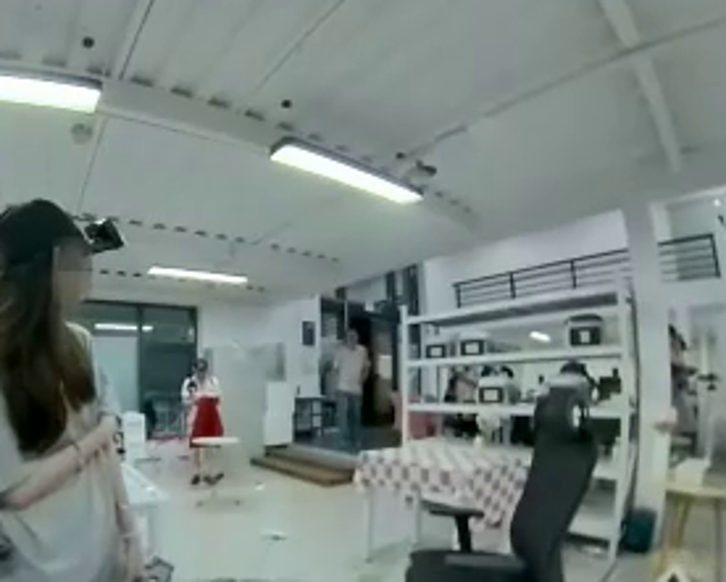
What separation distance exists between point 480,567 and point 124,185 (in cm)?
338.9

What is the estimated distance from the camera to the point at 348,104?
2483mm

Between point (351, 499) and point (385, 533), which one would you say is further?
point (351, 499)

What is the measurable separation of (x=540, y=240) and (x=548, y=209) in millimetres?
2418

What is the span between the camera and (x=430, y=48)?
2103mm

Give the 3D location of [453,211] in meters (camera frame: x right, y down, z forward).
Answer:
(0.848, -0.736, 3.921)

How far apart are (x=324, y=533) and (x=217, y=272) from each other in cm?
298.4

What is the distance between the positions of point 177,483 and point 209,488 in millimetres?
429

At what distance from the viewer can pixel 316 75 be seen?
7.225 feet

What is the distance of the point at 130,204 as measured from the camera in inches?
125.27

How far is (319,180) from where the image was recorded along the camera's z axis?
10.966 feet

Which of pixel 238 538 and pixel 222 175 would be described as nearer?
pixel 238 538

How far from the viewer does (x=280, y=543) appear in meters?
2.46

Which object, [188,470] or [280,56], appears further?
[188,470]

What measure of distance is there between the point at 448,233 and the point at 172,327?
3.32 metres

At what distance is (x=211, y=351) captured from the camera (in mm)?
4511

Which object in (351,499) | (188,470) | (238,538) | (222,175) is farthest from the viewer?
(188,470)

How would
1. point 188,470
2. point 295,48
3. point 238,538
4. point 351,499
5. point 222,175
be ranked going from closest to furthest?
point 295,48 → point 238,538 → point 222,175 → point 351,499 → point 188,470

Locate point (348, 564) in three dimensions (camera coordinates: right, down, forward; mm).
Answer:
(5, 1752, 2233)

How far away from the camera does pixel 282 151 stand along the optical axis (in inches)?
87.58

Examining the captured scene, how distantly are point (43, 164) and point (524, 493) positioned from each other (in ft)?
11.65

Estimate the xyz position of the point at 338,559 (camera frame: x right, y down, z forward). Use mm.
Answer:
(-70, 1768, 2297)

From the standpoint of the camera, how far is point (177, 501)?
10.194 feet
